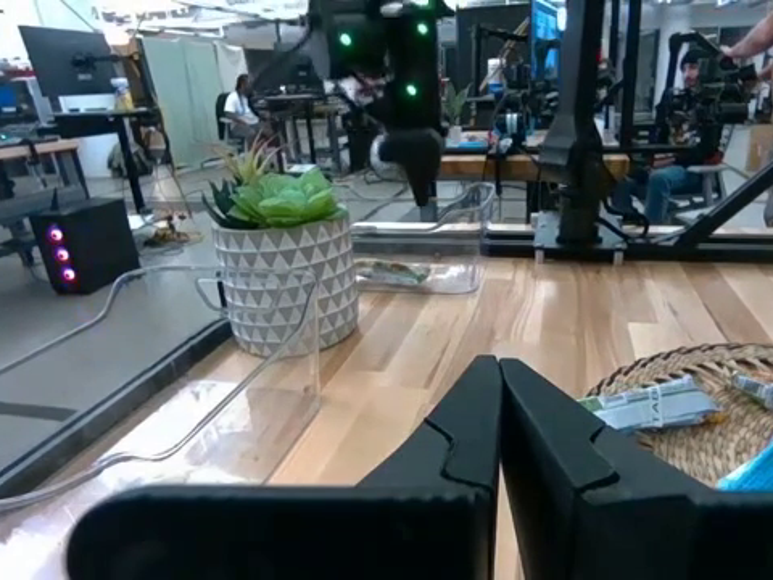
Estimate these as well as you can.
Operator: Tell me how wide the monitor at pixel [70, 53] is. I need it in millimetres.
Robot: About 434 mm.
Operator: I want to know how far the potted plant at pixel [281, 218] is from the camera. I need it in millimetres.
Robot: About 464 mm.
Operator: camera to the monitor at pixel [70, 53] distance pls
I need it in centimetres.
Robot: About 371.9 cm.
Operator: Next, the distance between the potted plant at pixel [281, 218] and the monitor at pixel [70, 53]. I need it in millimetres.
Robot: About 4509 mm.
